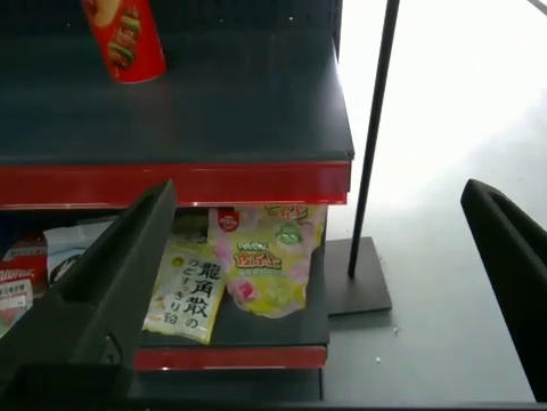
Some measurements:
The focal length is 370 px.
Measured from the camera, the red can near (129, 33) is 40.6 cm away.
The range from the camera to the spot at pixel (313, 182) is 33.7 cm.
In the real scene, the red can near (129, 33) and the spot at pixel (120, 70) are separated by 4.5 cm, point to point.
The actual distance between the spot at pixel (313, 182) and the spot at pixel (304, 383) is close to 80.8 cm.
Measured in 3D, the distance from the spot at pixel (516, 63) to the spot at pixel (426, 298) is 169.8 cm.
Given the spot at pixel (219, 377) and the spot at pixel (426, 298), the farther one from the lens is the spot at pixel (426, 298).
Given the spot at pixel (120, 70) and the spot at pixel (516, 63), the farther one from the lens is the spot at pixel (516, 63).
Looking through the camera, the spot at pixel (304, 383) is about 97.9 cm away.
